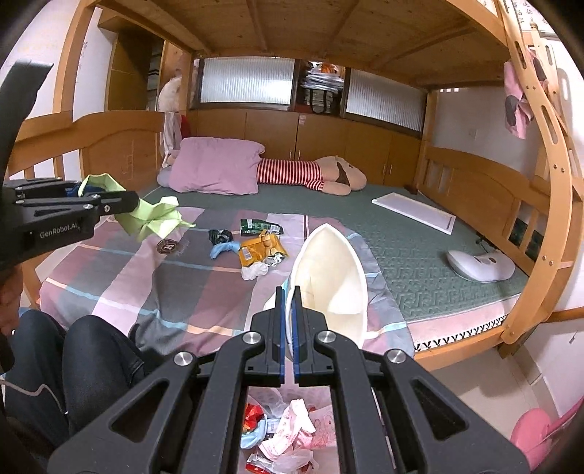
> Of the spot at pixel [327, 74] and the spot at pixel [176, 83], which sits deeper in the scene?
The spot at pixel [327, 74]
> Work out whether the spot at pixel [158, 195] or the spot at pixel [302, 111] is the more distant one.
The spot at pixel [302, 111]
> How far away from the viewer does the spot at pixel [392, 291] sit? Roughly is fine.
0.5 meters
